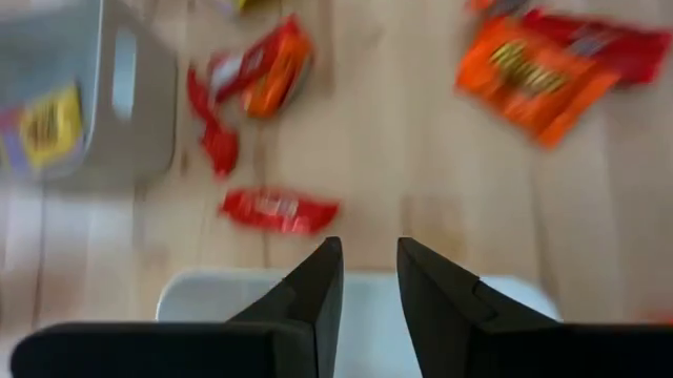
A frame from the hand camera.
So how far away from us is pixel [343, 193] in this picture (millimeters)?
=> 249 mm
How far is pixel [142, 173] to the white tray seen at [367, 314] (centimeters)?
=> 19.9 cm
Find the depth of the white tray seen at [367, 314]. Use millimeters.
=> 235 mm
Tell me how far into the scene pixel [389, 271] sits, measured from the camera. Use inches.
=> 9.3 in
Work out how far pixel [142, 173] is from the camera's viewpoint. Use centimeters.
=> 26.0 cm
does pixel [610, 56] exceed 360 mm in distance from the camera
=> No
